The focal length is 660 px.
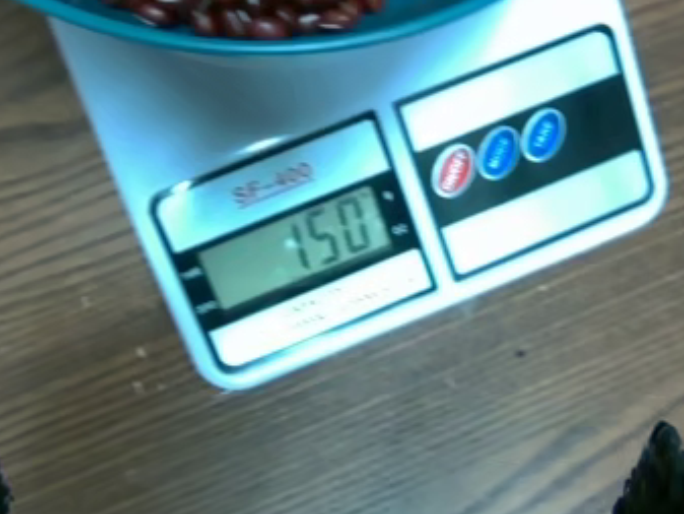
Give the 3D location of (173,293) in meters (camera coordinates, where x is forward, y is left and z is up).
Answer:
(0.185, 0.047, -0.010)

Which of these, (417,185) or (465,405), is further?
(465,405)

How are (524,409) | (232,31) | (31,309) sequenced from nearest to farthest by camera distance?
(232,31) → (31,309) → (524,409)

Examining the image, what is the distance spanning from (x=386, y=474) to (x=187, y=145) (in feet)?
0.394

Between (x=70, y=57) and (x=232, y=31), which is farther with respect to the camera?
(x=70, y=57)

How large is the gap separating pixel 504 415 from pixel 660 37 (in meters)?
0.133

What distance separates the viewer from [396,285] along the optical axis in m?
0.194

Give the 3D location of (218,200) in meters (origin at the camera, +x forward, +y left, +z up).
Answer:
(0.182, 0.034, 0.016)

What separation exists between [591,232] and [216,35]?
0.126 meters

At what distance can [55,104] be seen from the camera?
0.194 m

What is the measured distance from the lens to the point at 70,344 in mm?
199

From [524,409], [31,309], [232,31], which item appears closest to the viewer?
[232,31]

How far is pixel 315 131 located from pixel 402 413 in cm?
9.4

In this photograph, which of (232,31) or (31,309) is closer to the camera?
(232,31)

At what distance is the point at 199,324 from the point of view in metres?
0.187

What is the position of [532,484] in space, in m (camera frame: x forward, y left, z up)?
(0.219, -0.063, -0.075)

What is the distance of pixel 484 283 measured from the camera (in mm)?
199

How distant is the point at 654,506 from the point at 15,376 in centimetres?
17.7

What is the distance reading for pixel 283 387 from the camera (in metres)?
0.208

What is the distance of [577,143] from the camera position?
19.5 cm

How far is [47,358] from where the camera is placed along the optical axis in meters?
0.199

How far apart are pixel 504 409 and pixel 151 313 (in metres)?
0.117

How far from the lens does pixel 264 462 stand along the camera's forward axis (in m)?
0.209
